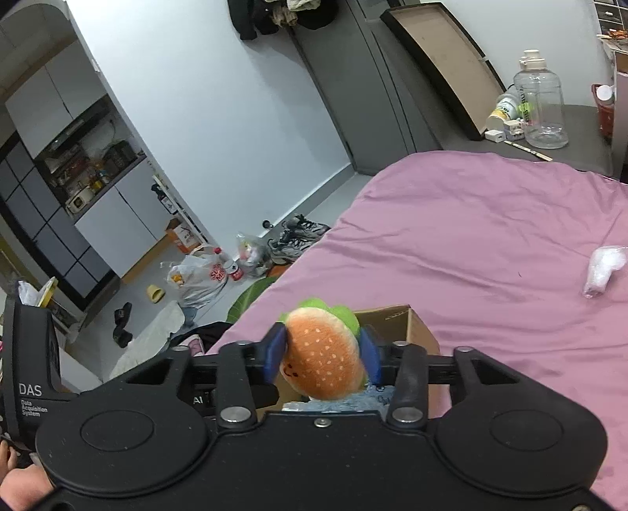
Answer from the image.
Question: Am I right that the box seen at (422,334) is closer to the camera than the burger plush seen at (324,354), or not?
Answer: No.

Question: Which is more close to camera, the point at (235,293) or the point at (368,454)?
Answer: The point at (368,454) is nearer the lens.

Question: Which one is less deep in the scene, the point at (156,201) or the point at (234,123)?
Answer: The point at (234,123) is in front.

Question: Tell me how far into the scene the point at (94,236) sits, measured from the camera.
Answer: I'd estimate 1.88 meters.

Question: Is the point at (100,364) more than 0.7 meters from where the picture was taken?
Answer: Yes.

